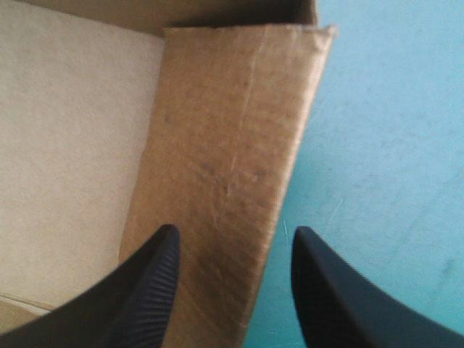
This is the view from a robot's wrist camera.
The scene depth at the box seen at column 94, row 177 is 0.213 m.
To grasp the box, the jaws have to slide left.
